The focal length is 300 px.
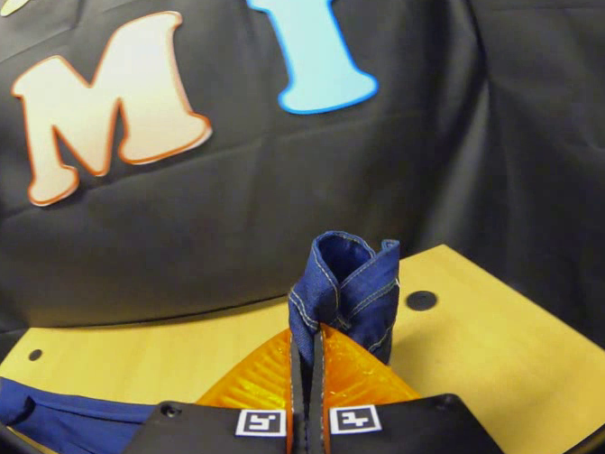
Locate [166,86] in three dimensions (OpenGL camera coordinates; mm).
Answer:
(-198, 225, -334)

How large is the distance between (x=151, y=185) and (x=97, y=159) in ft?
0.349

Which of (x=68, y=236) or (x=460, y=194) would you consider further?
(x=460, y=194)

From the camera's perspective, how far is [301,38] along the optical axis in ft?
1.129

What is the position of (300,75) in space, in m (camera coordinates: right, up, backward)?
(-0.003, 0.252, -0.370)

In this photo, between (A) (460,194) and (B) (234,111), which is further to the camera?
(A) (460,194)

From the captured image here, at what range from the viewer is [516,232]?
57.3 cm

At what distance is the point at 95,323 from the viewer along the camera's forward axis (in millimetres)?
470

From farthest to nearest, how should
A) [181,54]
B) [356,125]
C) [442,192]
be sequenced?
[442,192] > [356,125] > [181,54]

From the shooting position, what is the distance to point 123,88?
0.320 m

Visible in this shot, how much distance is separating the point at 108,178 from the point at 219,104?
218 millimetres

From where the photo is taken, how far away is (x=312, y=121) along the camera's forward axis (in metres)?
0.403

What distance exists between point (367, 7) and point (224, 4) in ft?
0.777

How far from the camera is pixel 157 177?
0.386m

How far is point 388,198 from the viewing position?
493 mm

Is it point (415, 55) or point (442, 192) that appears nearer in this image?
point (415, 55)

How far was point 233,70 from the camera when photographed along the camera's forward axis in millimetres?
346

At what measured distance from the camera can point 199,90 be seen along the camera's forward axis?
1.141 feet

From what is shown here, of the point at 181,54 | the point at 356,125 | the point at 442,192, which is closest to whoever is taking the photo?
the point at 181,54

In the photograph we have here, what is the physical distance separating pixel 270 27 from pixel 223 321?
555 mm

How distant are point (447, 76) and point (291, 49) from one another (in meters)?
0.306

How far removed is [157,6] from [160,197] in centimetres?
35.2

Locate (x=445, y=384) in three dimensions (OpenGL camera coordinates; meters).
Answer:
(0.168, -0.219, -0.265)
